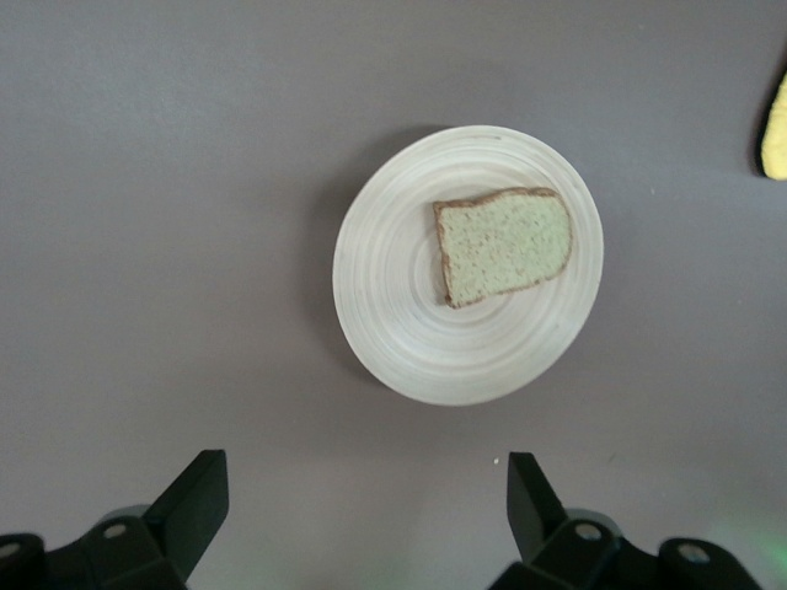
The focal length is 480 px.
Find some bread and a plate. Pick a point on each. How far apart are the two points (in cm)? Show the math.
Bread: pixel (507, 239), depth: about 50.7 cm
Plate: pixel (440, 355), depth: about 54.7 cm
Gap in the image plane: about 14.5 cm
Depth gap = 54.7 - 50.7 = 4.0 cm
Straight-line distance = sqrt(gap in the image plane^2 + depth gap^2) = sqrt(14.5^2 + 4.0^2) = 15.0 cm
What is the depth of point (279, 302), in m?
0.507
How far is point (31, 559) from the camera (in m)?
0.096
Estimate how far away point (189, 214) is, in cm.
45.8
